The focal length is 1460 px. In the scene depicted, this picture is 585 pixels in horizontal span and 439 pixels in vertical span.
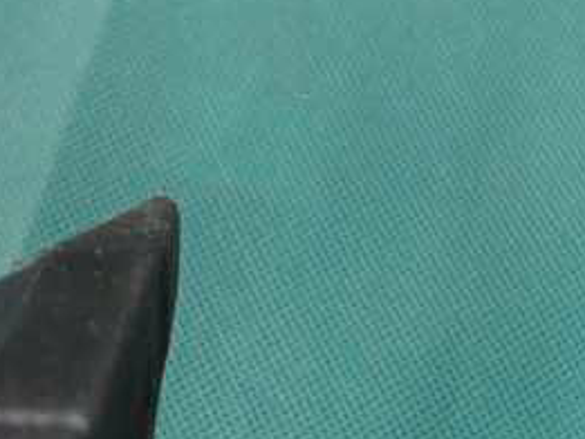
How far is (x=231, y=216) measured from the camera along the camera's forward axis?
245 mm

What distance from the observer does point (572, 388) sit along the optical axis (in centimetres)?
24.9

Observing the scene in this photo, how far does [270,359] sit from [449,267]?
35 millimetres

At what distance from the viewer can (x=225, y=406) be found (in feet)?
0.769

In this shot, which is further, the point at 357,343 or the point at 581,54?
the point at 581,54

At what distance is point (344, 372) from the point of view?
0.241 metres

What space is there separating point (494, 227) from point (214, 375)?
5.6 centimetres

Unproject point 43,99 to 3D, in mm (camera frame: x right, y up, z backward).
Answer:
(-42, 20, -243)

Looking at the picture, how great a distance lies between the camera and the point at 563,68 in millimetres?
267

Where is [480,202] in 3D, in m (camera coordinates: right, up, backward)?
(0.032, 0.003, -0.255)

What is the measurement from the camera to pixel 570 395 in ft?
0.814

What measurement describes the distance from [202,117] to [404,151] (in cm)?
3.6

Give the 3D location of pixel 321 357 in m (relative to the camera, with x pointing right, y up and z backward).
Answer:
(0.005, -0.023, -0.241)

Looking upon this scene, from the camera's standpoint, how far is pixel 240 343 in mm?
238

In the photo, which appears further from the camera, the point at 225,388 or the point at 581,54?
the point at 581,54

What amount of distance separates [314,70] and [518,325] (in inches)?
2.20

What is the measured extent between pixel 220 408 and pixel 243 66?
6.0 centimetres

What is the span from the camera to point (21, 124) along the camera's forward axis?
0.791ft

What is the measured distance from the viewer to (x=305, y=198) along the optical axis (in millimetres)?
248

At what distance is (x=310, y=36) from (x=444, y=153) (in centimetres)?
3.1
